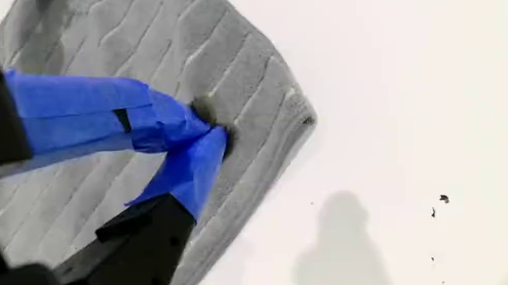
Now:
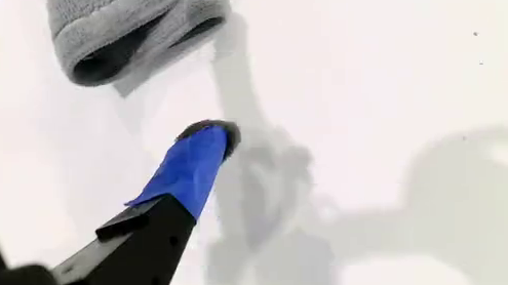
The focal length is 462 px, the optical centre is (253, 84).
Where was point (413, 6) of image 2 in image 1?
[389, 263]
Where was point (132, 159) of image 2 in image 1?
out of view
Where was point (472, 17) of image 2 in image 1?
[435, 273]
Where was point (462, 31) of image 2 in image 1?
[429, 283]
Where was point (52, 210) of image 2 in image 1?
out of view
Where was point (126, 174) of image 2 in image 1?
out of view
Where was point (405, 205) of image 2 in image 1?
out of view
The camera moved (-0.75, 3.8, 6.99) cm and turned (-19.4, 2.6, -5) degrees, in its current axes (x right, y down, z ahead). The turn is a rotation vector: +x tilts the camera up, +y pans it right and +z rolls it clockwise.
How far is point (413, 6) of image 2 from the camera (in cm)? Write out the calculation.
Match in image 1: (389, 263)
Lens distortion: small
Without the rotation = (389, 263) rotated by (19.4, -2.6, 5) degrees = (349, 107)
Disparity in y = 107 − 6 = 101 px
Pixels from centre = 107 − 84 = 23 px
Depth = (focal length × move down − pixels from centre × move ahead) / disparity = (462 × 3.8 − 23 × 6.99) / 101 = (1755.6 − 160.77) / 101 = 1594.83 / 101 = 15.8 cm
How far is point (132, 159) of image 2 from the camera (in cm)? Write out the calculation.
Match in image 1: out of view, so can't triangulate
Estimated depth ≈ 20.6 cm
